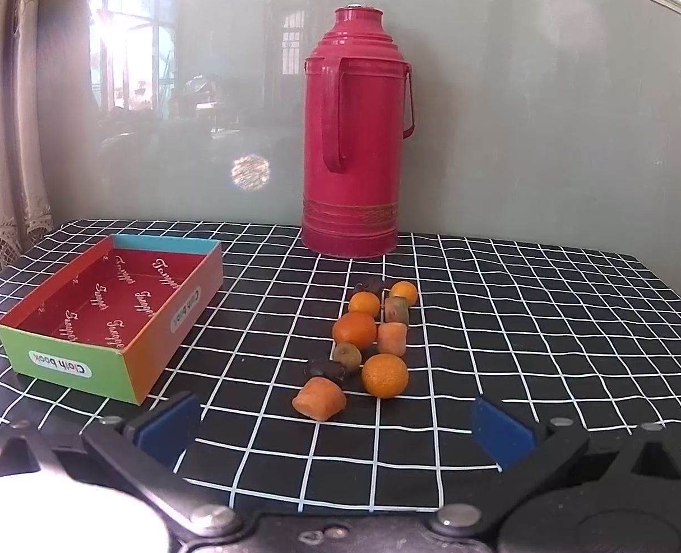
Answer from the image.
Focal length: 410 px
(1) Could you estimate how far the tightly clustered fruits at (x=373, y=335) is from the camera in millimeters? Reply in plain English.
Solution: Roughly 377 mm.
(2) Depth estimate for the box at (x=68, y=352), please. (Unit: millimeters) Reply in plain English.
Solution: It's about 282 mm away.
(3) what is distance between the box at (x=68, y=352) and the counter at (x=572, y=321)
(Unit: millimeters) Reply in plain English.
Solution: Close to 529 mm.
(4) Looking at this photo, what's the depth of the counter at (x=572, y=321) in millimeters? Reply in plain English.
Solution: Roughly 448 mm.
